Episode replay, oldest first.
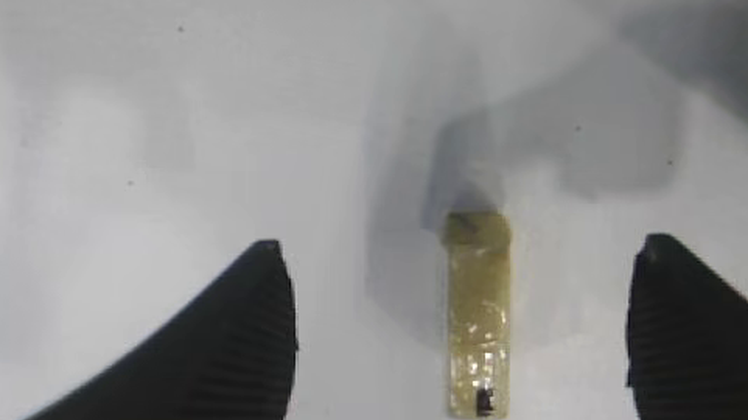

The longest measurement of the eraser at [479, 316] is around 0.037 m.
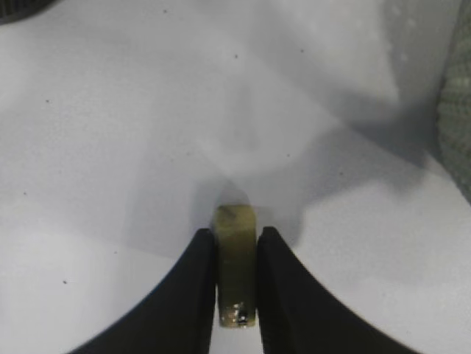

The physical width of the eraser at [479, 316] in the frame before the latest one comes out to 0.011 m.
